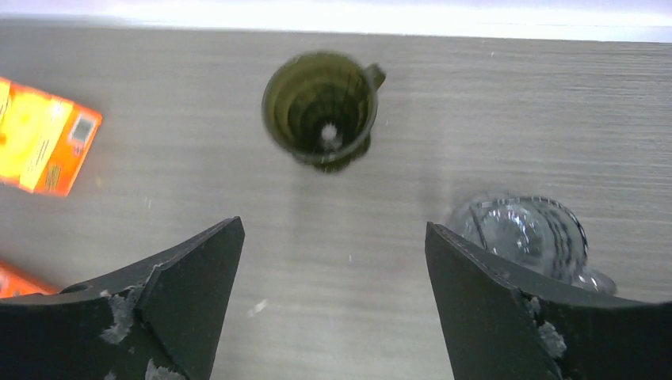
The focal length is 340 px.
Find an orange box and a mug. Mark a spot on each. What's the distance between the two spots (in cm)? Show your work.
Orange box: at (50, 126), depth ≈ 38.0 cm
Mug: at (320, 98), depth ≈ 35.4 cm
Gap in the image plane ≈ 30.6 cm
Depth gap = 38.0 − 35.4 = 2.6 cm
Straight-line distance = √(gap in the image plane² + depth gap²) = √(30.6² + 2.6²) = 30.7 cm
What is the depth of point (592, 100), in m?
0.37
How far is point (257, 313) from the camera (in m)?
0.37
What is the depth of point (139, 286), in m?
0.08
